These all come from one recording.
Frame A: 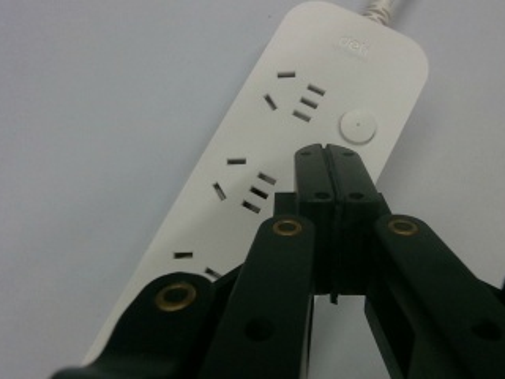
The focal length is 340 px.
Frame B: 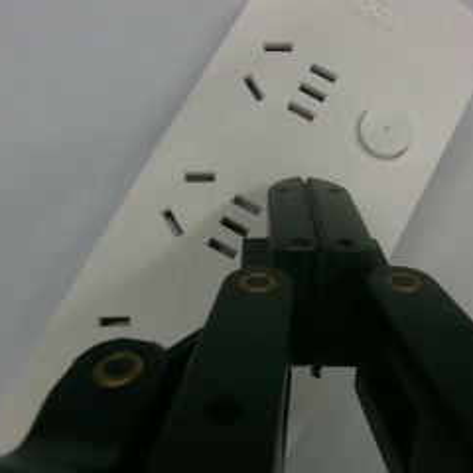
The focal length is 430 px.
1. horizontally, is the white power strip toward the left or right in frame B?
right
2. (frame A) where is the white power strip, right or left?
right
